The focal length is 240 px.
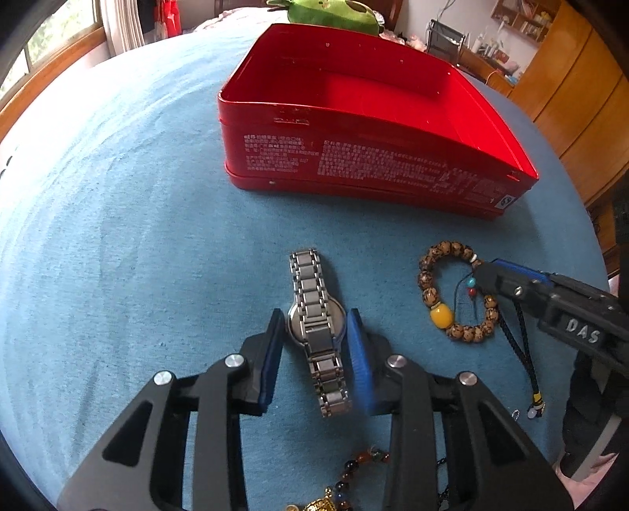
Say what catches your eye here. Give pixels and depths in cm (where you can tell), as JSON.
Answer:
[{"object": "open red tin", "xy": [354, 168], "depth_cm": 14.1}, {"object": "brown bead bracelet", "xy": [426, 283]}, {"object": "gold charm", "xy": [321, 504]}, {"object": "silver metal-link watch", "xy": [310, 283], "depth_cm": 12.9}]

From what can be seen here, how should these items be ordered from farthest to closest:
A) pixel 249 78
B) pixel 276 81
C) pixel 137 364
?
pixel 276 81 → pixel 249 78 → pixel 137 364

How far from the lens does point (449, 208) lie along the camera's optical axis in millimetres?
175

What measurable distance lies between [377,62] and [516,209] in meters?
0.256

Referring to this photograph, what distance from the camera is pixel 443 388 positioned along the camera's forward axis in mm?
67

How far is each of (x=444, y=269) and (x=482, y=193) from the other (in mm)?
71

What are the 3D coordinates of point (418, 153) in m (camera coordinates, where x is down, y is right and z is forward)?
(-0.062, 0.061, 0.125)

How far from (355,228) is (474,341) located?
0.389 ft

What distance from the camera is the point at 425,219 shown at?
0.172 m

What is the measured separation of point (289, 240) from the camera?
5.77 inches

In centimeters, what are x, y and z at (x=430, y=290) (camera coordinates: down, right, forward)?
(2.0, 7.2, 13.9)

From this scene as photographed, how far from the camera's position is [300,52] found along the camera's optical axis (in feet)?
0.738

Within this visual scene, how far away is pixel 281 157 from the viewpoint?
5.16 inches

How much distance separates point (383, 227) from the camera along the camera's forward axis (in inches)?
6.37

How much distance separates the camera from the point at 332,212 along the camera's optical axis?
160 millimetres

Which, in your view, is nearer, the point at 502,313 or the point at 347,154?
the point at 347,154

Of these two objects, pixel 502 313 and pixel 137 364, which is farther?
pixel 502 313

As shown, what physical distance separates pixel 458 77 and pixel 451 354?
32.9cm
